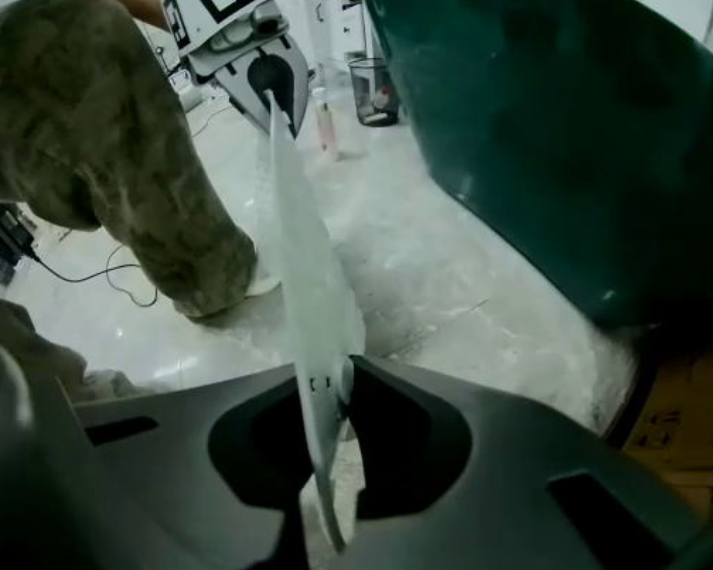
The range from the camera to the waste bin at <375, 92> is 0.715 metres.
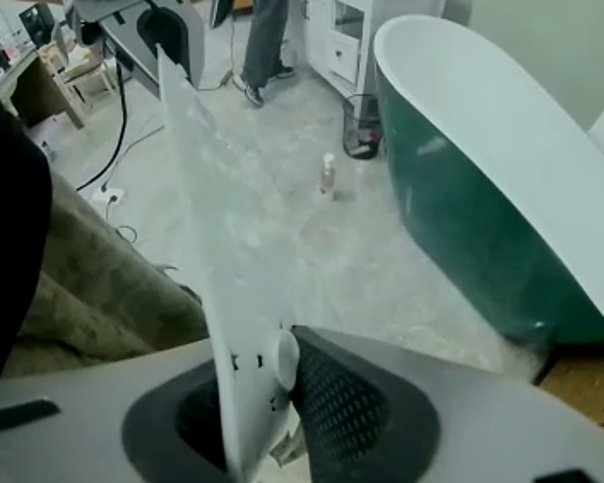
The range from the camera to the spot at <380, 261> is 1.092 metres.
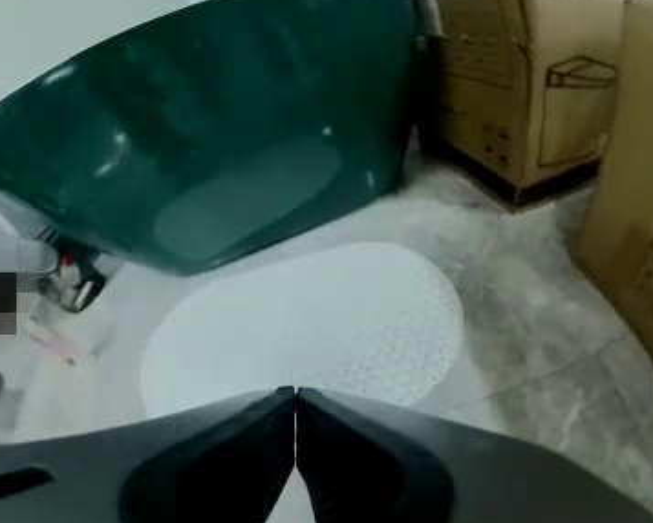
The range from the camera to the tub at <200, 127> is 0.454 metres.
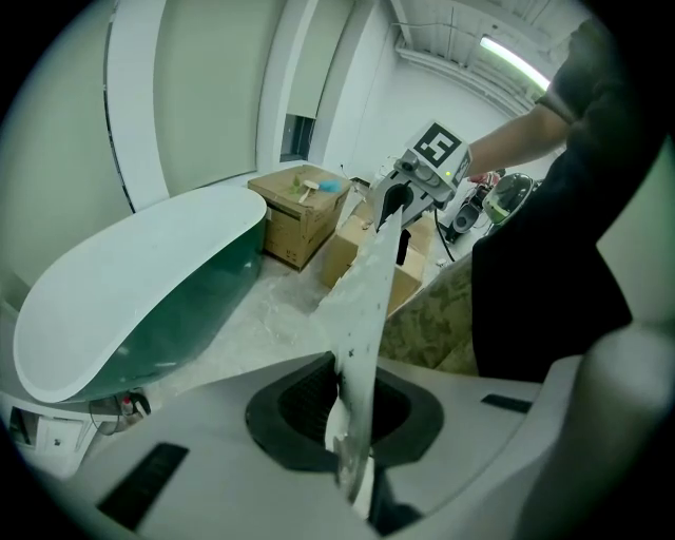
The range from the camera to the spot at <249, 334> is 0.851 metres.
